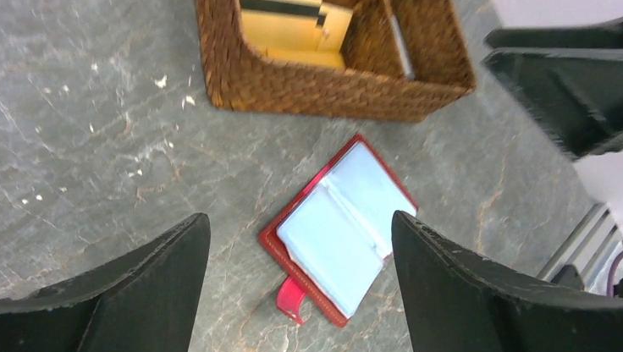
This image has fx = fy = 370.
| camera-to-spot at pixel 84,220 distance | 23 cm. |
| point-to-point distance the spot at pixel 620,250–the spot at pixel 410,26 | 54 cm. |
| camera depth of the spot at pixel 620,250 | 62 cm. |
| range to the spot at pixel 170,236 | 11 cm. |
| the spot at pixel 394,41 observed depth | 33 cm. |
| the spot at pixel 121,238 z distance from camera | 24 cm. |
